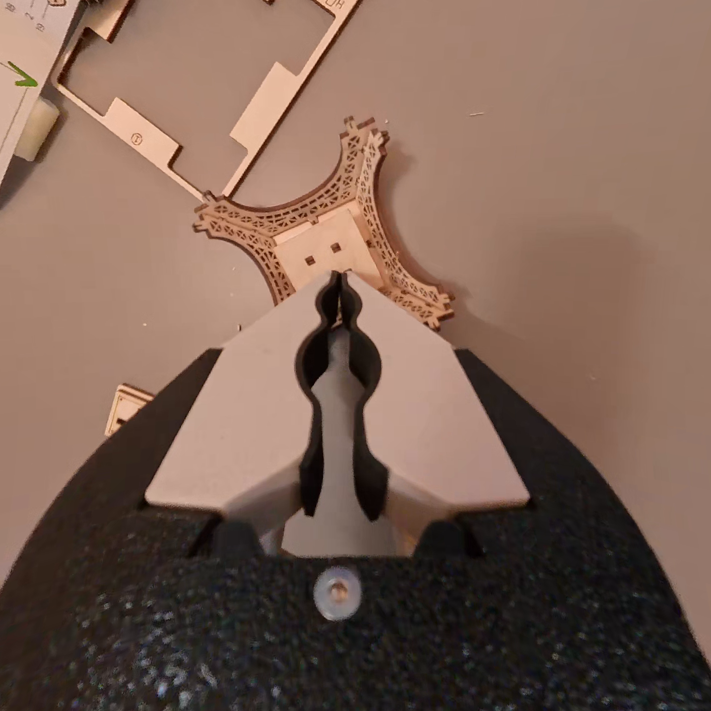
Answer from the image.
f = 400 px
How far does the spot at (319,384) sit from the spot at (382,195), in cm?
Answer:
About 8.2 cm apart.
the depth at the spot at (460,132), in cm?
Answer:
Maybe 14.5 cm.
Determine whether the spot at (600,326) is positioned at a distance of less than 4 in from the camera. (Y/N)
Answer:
N
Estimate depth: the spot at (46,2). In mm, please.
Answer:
It's about 132 mm away.
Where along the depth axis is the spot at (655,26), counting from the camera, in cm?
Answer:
The camera is 13.2 cm from the spot at (655,26).
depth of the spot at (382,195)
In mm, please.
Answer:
The camera is 152 mm from the spot at (382,195).
